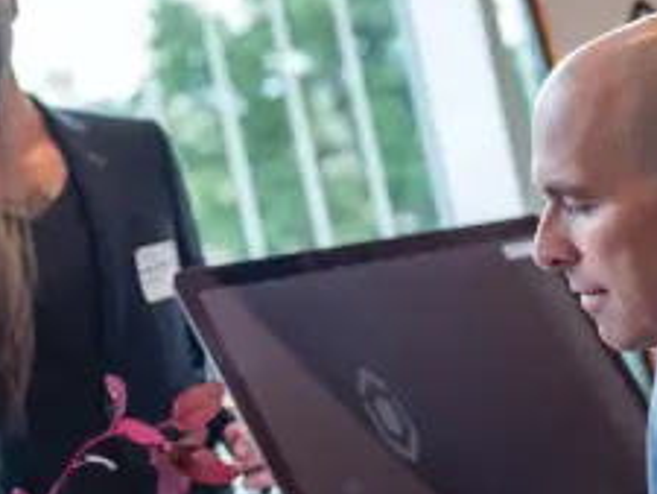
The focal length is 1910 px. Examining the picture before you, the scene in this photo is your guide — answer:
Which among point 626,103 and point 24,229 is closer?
point 626,103

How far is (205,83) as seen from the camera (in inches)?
143

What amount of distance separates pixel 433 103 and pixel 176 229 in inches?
45.1

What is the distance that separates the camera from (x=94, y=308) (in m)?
2.71

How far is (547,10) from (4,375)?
1.34 metres

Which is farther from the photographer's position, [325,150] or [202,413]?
[325,150]

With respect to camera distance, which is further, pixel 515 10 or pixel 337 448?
pixel 515 10

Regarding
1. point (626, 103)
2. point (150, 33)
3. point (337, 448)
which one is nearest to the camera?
point (626, 103)

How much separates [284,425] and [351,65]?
68.3 inches

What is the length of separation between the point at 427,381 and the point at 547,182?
693mm

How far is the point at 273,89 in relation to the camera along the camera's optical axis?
150 inches

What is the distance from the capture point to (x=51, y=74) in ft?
10.0

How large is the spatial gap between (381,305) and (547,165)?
0.71m

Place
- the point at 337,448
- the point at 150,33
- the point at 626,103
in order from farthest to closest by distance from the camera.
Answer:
the point at 150,33 > the point at 337,448 > the point at 626,103

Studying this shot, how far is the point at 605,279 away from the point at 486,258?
865 millimetres

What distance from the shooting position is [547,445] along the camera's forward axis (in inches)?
102

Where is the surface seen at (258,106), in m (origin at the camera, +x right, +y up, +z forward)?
(-0.14, 0.27, 3.76)

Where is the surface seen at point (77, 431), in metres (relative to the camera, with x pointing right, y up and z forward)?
(-0.35, -0.26, 2.64)

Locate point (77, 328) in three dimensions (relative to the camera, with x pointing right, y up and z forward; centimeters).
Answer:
(-35, -12, 268)

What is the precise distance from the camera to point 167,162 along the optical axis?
9.49 ft

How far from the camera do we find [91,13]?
10.6 feet

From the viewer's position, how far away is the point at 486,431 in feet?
8.31

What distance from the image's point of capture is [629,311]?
1.84m
